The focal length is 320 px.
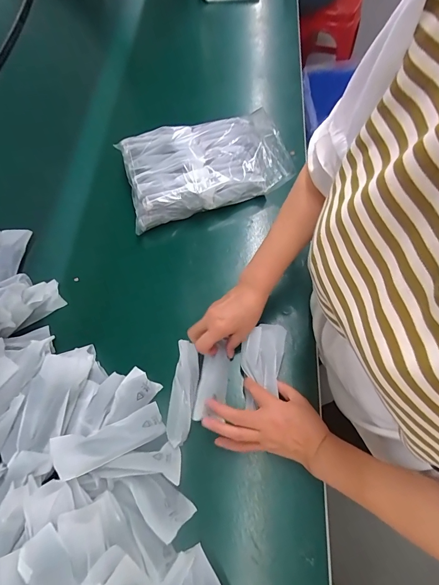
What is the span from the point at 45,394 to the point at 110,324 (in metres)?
0.218

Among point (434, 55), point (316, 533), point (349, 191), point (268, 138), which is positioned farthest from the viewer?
point (268, 138)

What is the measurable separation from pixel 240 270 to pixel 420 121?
54.0cm

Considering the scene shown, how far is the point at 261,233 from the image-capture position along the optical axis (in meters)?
0.719

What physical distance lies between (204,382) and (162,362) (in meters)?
0.253

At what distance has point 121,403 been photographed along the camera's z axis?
484 millimetres

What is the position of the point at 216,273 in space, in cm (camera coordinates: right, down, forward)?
(-0.7, -4.2, 73.8)

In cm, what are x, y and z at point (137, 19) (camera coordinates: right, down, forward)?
(-25.9, -86.1, 102.2)

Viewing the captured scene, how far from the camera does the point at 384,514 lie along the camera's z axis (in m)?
0.339

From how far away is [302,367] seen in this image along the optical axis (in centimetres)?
53.1

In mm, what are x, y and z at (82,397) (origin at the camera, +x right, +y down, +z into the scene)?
(-206, 159, 490)

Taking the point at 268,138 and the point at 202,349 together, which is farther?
the point at 268,138

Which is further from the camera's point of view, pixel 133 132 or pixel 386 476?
pixel 133 132

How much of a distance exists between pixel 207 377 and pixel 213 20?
121.5 centimetres

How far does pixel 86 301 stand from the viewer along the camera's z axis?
62.6 cm

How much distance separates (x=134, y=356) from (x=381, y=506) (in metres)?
0.507

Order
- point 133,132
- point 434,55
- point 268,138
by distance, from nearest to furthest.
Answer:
point 434,55
point 268,138
point 133,132

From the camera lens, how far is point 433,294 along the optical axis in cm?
21.0

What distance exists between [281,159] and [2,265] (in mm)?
570

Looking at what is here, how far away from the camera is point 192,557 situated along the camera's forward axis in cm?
41.0

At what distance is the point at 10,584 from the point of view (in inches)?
13.50

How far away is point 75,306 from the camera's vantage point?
616 millimetres

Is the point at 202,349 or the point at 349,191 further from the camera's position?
the point at 202,349
